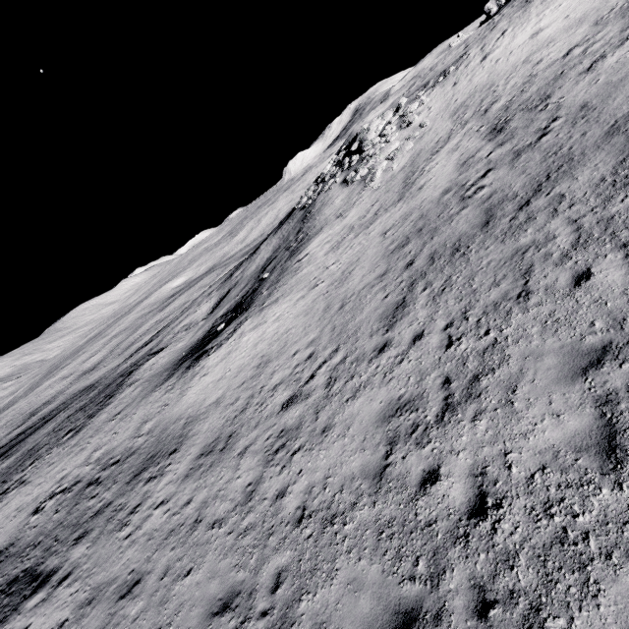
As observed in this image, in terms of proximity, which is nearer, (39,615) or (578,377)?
(578,377)

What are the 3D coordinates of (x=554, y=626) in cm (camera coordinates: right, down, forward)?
(310, 403, 406)

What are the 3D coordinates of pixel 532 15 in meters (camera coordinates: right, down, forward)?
(14.22, -19.55, 20.55)

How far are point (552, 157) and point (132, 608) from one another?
752 inches

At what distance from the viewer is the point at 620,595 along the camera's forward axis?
12.9ft

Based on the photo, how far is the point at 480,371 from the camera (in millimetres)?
7410

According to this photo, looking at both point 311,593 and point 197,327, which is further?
point 197,327

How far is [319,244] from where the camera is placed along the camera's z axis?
21172 millimetres

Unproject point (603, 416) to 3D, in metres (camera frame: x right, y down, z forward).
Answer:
(4.93, 1.73, 5.35)

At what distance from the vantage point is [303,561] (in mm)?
6684

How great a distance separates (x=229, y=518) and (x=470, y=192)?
1479 cm

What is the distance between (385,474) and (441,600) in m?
2.35

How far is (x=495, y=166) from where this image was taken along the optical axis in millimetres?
13305

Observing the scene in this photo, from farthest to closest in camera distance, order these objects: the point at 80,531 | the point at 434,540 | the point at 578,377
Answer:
the point at 80,531 > the point at 578,377 > the point at 434,540

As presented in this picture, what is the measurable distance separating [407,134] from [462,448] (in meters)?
22.8

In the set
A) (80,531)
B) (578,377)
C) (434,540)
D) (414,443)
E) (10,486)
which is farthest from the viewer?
(10,486)

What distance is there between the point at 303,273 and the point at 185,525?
13656 millimetres

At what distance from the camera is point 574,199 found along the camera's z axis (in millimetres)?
9242

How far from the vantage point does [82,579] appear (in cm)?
1044

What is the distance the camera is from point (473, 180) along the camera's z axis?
13766mm

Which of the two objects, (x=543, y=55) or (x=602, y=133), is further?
(x=543, y=55)

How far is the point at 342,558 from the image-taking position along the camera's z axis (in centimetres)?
626

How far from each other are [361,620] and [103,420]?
23.6 meters
